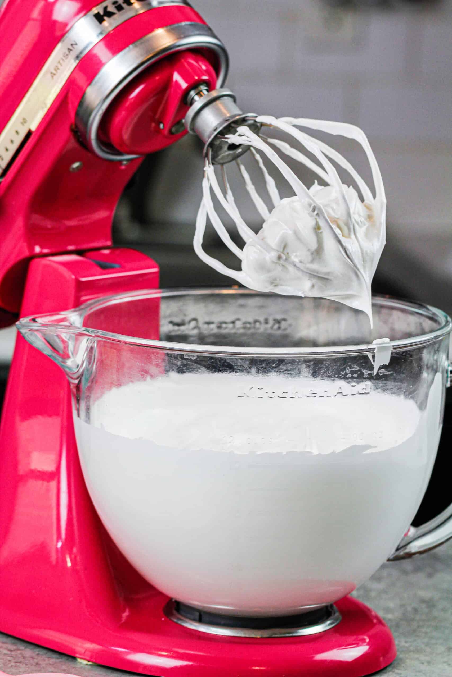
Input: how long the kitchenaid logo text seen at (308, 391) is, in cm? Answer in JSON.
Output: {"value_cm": 7.5}
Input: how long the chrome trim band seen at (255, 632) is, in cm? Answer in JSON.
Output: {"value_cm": 10.4}
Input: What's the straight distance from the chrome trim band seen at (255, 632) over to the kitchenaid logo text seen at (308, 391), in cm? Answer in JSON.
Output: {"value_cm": 16.6}
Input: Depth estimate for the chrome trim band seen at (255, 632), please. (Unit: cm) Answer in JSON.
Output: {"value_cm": 78.3}
